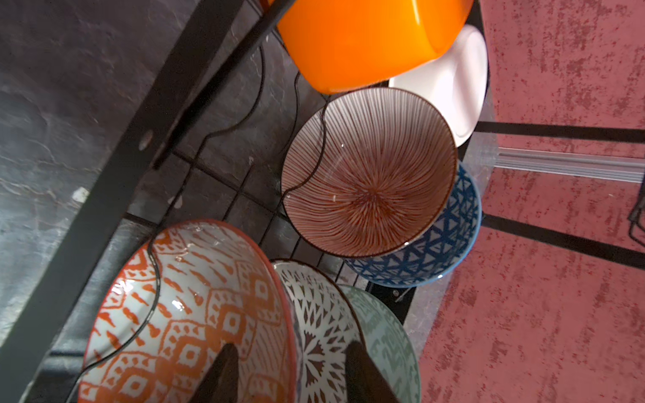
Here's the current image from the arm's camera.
shallower of the surface at (x=587, y=164) and the surface at (x=42, y=71) = The surface at (x=42, y=71)
sensor-to-surface at (x=75, y=336) distance = 13.9 centimeters
the surface at (x=359, y=108) rearward offset from the surface at (x=446, y=176) = 4.2 centimeters
viewer distance to the surface at (x=425, y=261) = 22.8 centimeters
